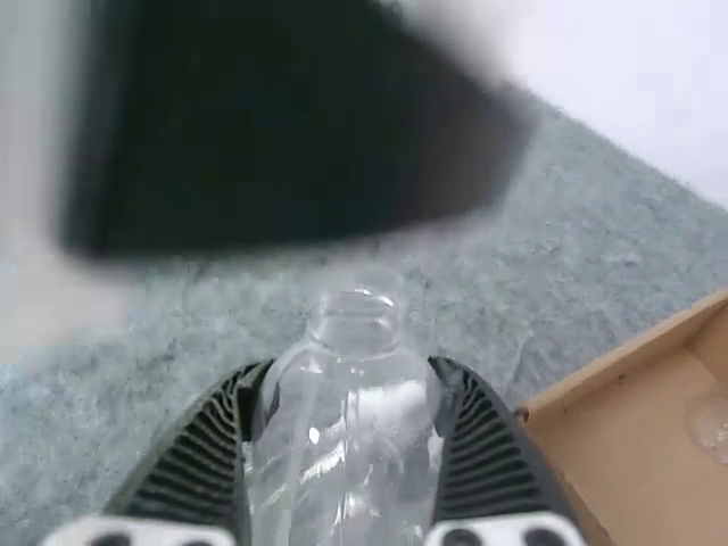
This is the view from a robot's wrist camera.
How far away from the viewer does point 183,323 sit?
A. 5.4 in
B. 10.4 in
B
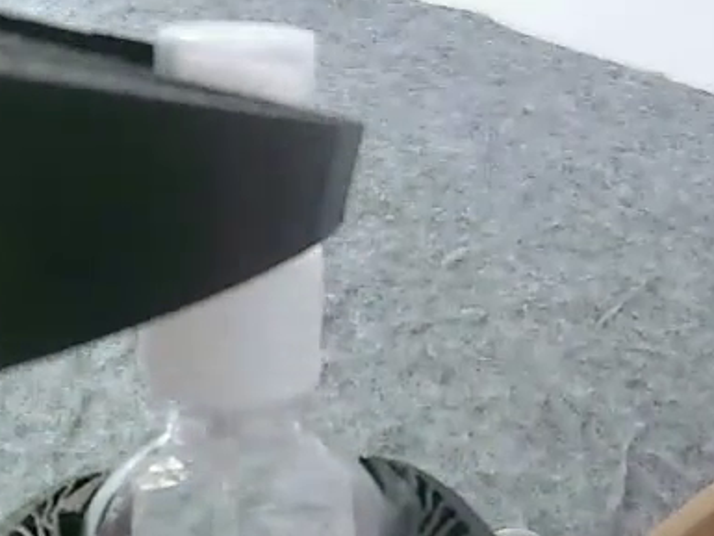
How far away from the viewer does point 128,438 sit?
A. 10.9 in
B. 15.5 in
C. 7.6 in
A
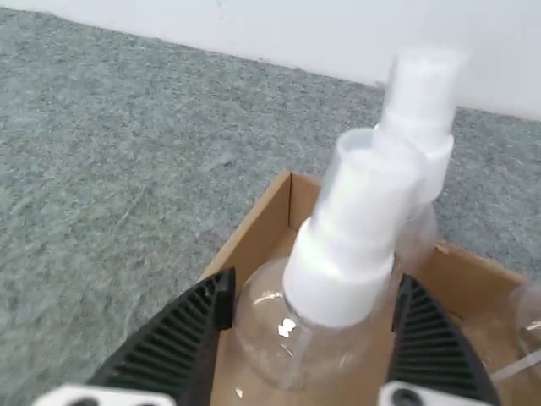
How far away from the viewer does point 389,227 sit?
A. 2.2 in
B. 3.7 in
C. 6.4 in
B
